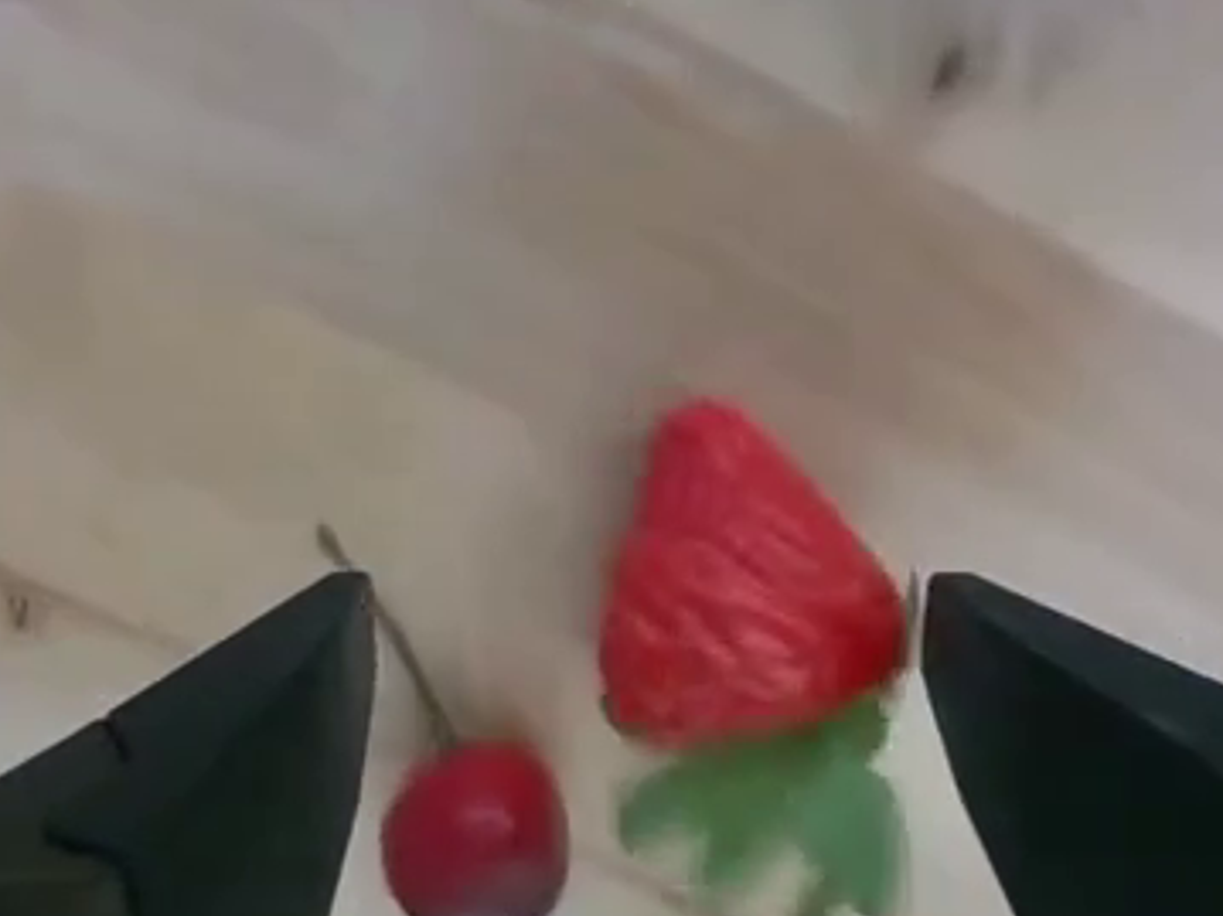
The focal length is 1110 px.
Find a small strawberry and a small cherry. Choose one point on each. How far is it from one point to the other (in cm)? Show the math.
Small strawberry: at (757, 607), depth ≈ 10.6 cm
Small cherry: at (478, 839), depth ≈ 12.3 cm
Offset across the image ≈ 4.0 cm
Depth offset = 12.3 - 10.6 = 1.7 cm
Total distance = sqrt(offset across the image^2 + depth offset^2) = sqrt(4.0^2 + 1.7^2) = 4.3 cm
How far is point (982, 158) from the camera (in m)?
0.115
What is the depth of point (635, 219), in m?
0.117
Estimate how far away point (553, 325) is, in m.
0.120
